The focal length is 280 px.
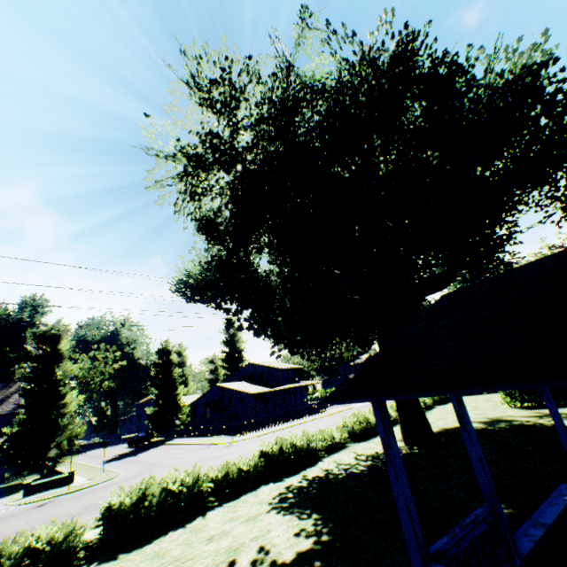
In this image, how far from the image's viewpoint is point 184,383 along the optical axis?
7444 centimetres

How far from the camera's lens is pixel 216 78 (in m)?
13.8

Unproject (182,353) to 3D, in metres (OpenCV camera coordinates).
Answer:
(-27.44, 18.98, 77.38)

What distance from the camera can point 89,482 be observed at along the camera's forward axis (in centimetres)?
2064

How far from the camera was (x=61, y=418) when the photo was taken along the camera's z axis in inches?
1145

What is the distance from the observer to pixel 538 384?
280 centimetres

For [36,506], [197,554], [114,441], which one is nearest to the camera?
[197,554]

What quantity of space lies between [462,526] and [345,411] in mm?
35938

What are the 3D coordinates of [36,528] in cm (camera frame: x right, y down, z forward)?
(-1117, 1109, 1284)

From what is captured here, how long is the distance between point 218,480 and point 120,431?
81.7m

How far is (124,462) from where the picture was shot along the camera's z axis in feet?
90.9

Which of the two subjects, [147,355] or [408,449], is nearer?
[408,449]

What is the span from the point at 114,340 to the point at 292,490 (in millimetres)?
72752

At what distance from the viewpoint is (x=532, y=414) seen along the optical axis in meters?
17.5

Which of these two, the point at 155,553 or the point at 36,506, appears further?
the point at 36,506

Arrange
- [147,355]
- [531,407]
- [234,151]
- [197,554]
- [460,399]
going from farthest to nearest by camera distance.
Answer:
[147,355], [531,407], [234,151], [197,554], [460,399]

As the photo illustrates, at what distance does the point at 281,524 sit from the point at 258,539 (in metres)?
1.00

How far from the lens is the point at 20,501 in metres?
18.3

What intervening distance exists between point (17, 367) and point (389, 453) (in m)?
53.1

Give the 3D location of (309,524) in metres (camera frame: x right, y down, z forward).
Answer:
(0.80, 7.34, 8.65)

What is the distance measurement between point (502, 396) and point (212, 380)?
7119 centimetres

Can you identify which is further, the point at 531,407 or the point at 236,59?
the point at 531,407

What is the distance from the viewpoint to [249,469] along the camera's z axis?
13.6 m
